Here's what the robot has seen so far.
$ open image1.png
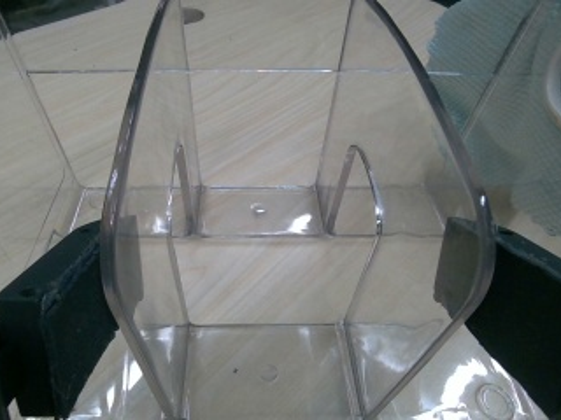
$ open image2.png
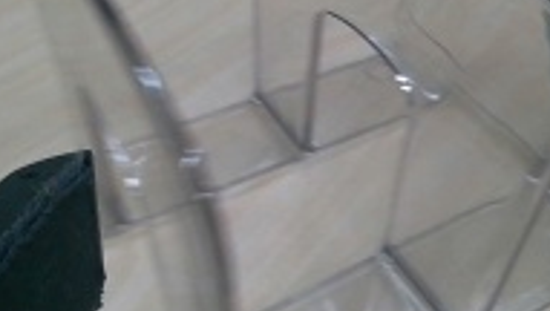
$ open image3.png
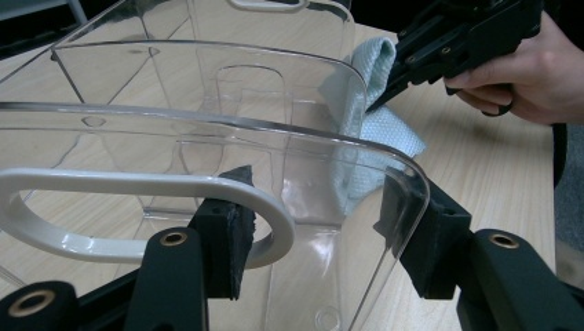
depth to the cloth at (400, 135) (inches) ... 9.5
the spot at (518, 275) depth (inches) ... 2.2
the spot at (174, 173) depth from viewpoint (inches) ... 3.3
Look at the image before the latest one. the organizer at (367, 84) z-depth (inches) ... 11.7
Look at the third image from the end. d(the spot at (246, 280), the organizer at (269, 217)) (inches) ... 1.9
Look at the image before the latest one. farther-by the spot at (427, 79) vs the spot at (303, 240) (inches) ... 2.4
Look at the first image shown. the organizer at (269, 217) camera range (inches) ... 9.5
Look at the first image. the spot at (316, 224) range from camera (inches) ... 9.5
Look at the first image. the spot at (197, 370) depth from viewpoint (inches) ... 7.0
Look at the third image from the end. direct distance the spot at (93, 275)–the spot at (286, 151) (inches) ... 8.8
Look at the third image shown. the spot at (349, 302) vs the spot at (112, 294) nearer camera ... spot at (112, 294)
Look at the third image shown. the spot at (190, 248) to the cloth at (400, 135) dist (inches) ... 8.4
